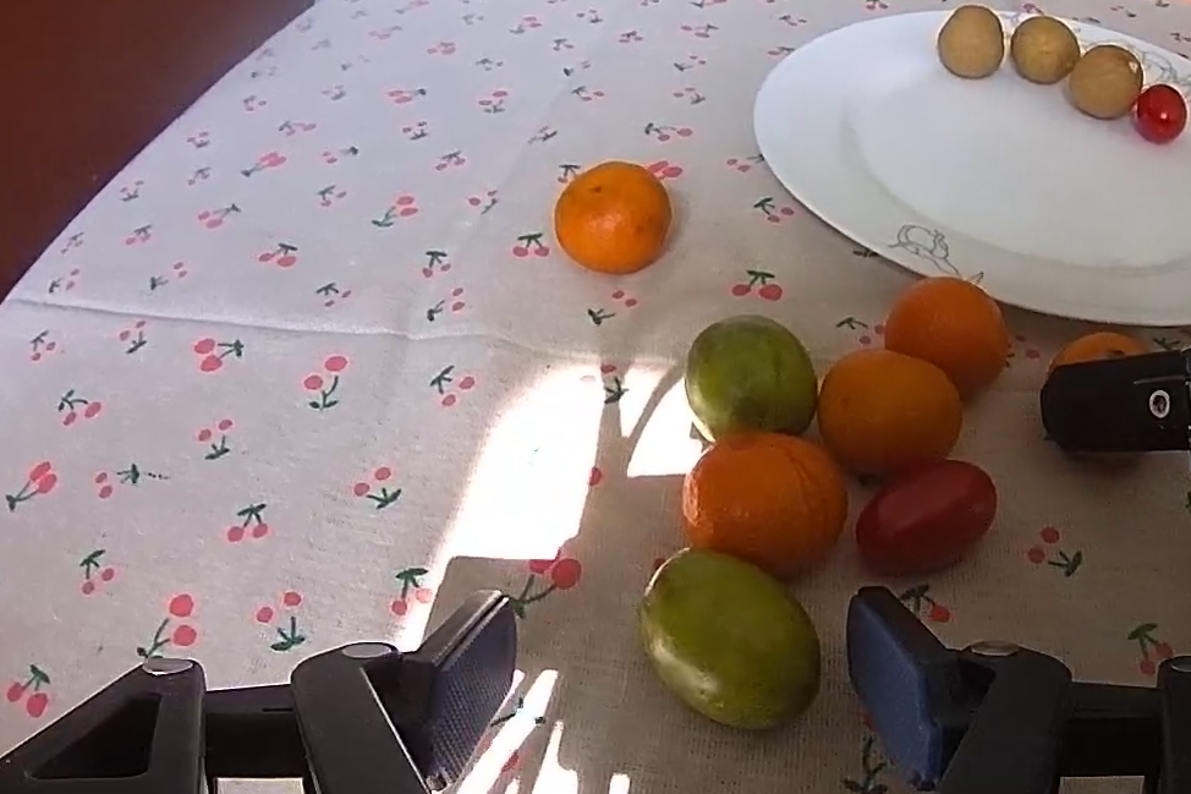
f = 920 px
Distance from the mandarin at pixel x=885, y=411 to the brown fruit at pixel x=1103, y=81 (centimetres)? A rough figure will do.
around 19 centimetres
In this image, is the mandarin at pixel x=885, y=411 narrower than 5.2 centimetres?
yes
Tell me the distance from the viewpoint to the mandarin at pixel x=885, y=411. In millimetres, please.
around 188 millimetres
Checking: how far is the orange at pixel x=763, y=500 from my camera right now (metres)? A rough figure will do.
around 0.17 metres
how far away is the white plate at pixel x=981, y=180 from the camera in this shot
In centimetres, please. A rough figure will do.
around 28 centimetres
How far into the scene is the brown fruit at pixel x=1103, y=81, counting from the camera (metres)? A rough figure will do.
around 0.29 metres
